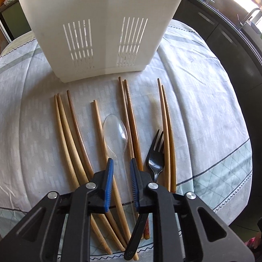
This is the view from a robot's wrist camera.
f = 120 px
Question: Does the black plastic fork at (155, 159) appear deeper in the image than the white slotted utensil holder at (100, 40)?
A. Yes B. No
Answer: A.

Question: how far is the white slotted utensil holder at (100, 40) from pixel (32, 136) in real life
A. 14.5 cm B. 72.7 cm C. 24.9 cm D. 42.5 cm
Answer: A.

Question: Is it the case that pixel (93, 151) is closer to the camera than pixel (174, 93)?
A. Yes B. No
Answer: A.

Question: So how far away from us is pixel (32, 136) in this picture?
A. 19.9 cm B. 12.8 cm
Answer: B.

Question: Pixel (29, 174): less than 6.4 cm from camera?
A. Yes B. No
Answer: B.

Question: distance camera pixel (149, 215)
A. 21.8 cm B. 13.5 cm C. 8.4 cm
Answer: B.

